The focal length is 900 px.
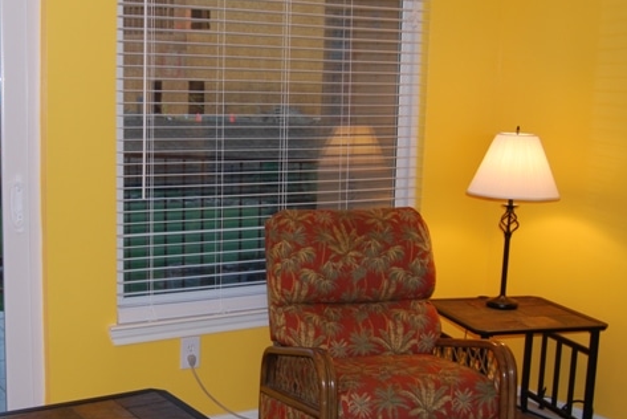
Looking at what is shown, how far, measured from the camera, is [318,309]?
143 inches

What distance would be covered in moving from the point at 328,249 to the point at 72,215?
1.03 m

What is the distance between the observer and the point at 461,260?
4.68 metres

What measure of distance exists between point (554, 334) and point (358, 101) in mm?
1391

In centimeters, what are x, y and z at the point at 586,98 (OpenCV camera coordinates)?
(122, -50, 425)

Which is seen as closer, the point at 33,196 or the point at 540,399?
the point at 33,196

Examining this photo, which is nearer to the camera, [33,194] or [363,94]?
[33,194]

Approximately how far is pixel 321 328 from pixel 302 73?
1.22 m

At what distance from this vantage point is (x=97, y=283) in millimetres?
3594

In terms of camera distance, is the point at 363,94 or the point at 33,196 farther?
the point at 363,94

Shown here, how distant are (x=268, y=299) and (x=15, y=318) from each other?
3.38ft

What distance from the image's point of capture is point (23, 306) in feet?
11.5

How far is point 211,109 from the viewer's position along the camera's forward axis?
12.7ft

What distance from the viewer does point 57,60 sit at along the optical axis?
339 centimetres

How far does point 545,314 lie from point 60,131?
7.30 ft

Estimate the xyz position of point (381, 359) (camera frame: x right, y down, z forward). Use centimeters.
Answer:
(26, 59, 353)

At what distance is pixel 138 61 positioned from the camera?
3.65 meters

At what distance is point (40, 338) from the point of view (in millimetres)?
3529

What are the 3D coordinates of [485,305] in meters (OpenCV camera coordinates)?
(0.77, 0.43, 4.15)

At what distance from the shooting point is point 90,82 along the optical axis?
348cm

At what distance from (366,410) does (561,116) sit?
192 cm
